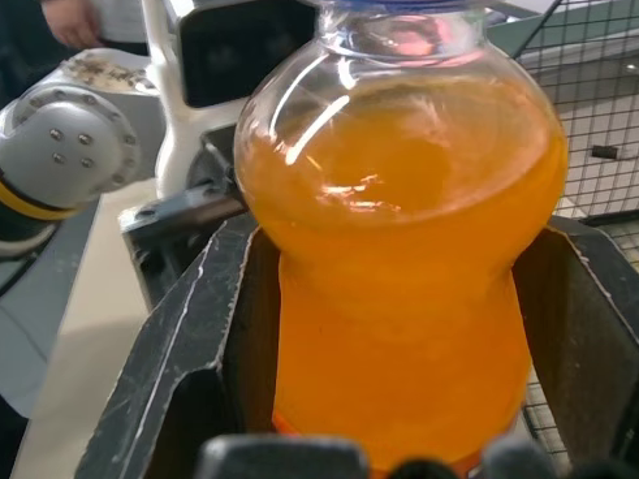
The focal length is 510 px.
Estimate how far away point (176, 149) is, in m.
0.148
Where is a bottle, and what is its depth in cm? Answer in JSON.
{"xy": [401, 151], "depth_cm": 7.2}
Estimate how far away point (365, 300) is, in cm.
7.8
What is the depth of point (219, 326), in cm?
6.1
